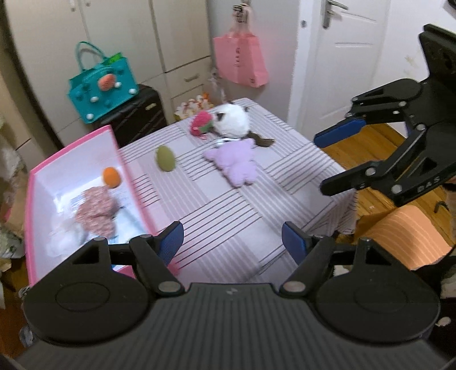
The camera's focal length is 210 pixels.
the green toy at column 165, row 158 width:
3.9 cm
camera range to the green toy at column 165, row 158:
39.1 cm
